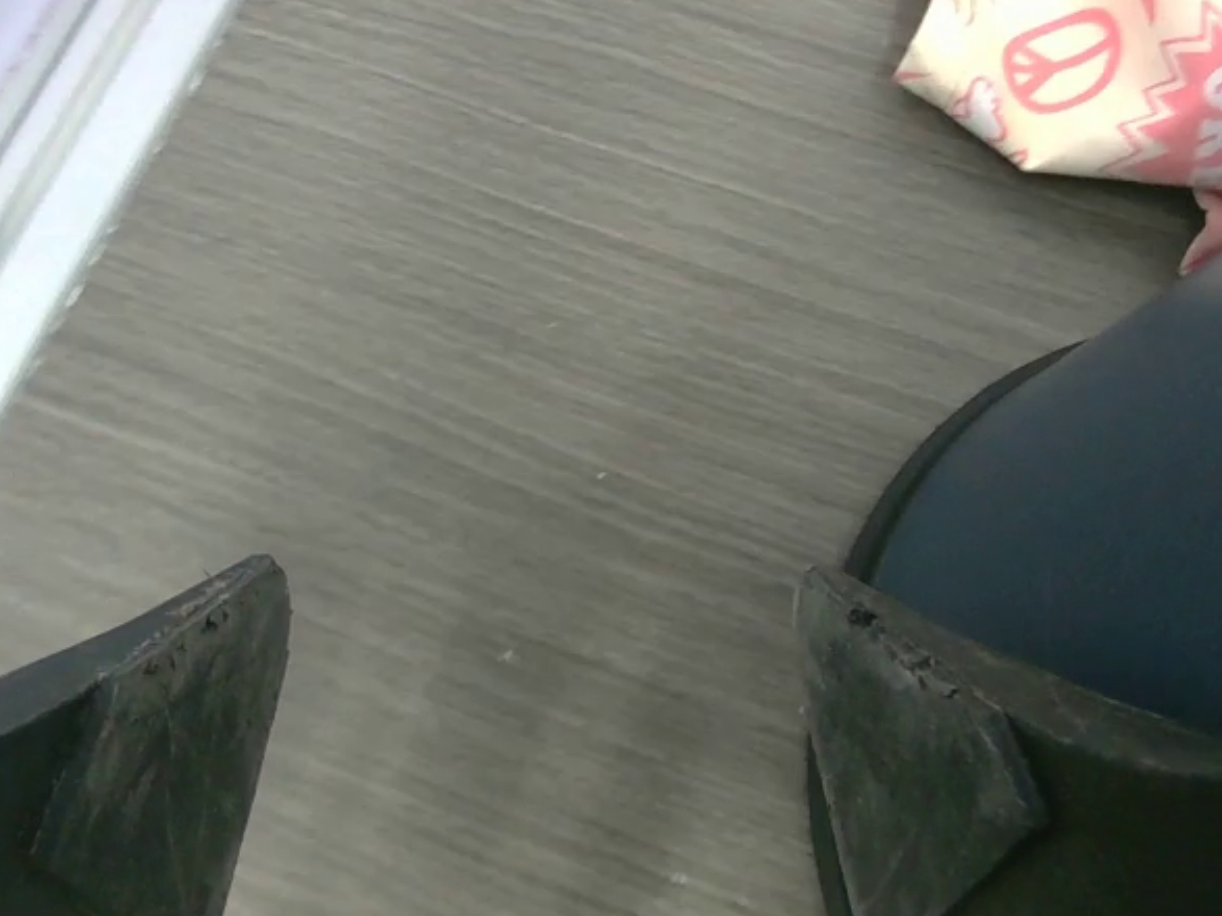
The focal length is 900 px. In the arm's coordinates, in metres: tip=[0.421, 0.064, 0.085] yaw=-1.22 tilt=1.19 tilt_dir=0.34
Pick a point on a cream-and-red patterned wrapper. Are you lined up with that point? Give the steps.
Cream-and-red patterned wrapper: pixel (1212, 82)
Spot straight below the gripper: (540, 642)
Offset right in the picture ≈ 0.162 m
Offset up in the picture ≈ 0.127 m
Picture right, in the arm's axes = (cos(yaw), sin(yaw)) = (cos(-1.22), sin(-1.22)) = (0.344, -0.939)
Picture up, in the arm's axes = (-sin(yaw), cos(yaw)) = (0.939, 0.344)
Move = offset right * picture right + offset up * picture up = 0.162 * (0.344, -0.939) + 0.127 * (0.939, 0.344) = (0.175, -0.108) m
Target = tip + move = (0.421, 0.064) + (0.175, -0.108) = (0.596, -0.044) m
Distance to move = sqrt(0.175^2 + (-0.108)^2) = 0.206 m
Lined up (within 0.02 m)? 0.206 >= 0.02, so no
